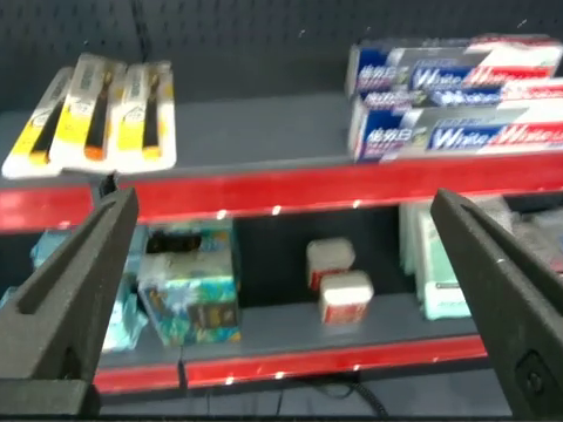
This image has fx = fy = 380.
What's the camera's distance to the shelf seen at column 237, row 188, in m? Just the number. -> 0.363
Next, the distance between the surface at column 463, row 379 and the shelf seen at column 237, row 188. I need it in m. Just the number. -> 0.957
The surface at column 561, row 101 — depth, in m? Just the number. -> 0.361
